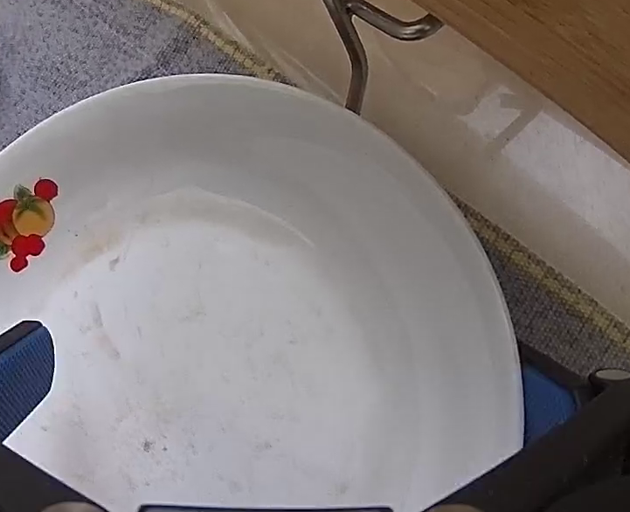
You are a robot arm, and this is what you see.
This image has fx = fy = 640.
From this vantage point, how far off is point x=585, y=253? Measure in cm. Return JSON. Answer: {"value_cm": 15.7}
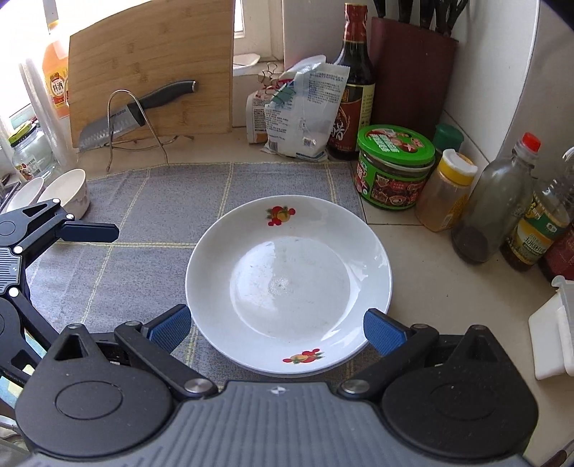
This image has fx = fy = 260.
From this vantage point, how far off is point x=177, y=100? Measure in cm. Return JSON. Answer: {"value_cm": 33.9}
